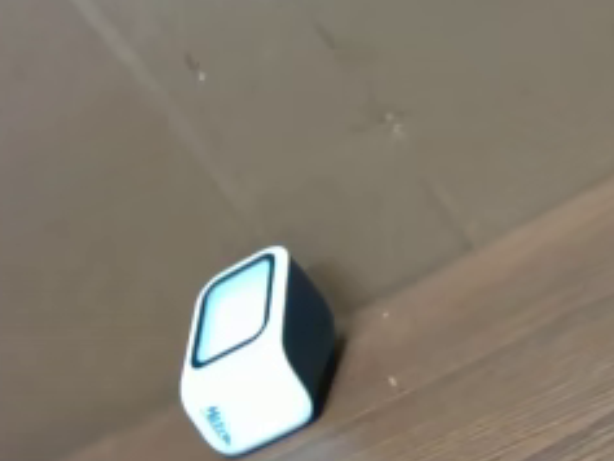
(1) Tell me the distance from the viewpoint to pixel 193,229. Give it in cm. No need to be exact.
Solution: Looks like 72 centimeters.
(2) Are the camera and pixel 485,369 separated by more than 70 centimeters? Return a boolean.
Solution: False
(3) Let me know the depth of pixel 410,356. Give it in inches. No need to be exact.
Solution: Approximately 23 inches.
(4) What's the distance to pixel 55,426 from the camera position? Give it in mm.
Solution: Estimated at 879 millimeters.
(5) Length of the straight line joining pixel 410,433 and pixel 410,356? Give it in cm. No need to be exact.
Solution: The distance is about 9 centimeters.
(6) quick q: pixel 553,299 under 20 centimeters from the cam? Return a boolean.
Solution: False
